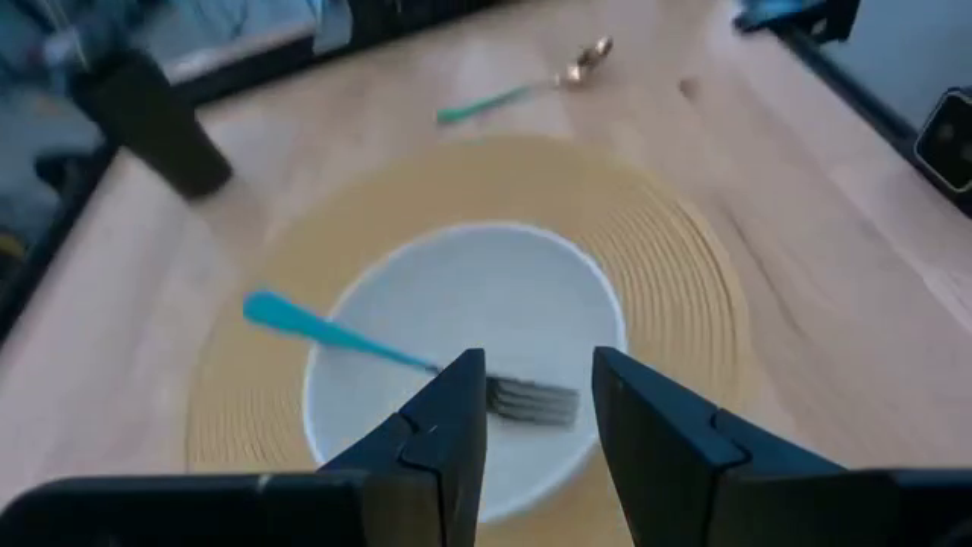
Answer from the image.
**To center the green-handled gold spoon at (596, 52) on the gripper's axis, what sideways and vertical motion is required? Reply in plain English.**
The alignment correction needed for the green-handled gold spoon at (596, 52) in the gripper's own frame is 84 mm to the right and 97 mm up.

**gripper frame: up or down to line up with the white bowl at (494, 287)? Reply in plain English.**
In gripper coordinates, pointing straight at the white bowl at (494, 287) requires the gripper to move down.

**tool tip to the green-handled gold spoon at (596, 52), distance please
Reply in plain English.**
Measured at the fingertips, my distance to the green-handled gold spoon at (596, 52) is 409 mm.

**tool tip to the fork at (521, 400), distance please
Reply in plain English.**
Measured at the fingertips, my distance to the fork at (521, 400) is 156 mm.

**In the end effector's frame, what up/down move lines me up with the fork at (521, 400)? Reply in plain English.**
The up/down move of the end effector in its own frame that lines it up with the fork at (521, 400) is 93 mm down.

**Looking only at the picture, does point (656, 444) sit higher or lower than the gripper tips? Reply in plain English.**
Point (656, 444) is lower in the picture.

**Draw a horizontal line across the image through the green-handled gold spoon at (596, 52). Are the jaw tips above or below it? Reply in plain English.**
The jaw tips appear below the green-handled gold spoon at (596, 52) in the image.

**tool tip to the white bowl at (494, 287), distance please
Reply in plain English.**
Measured at the fingertips, my distance to the white bowl at (494, 287) is 168 mm.

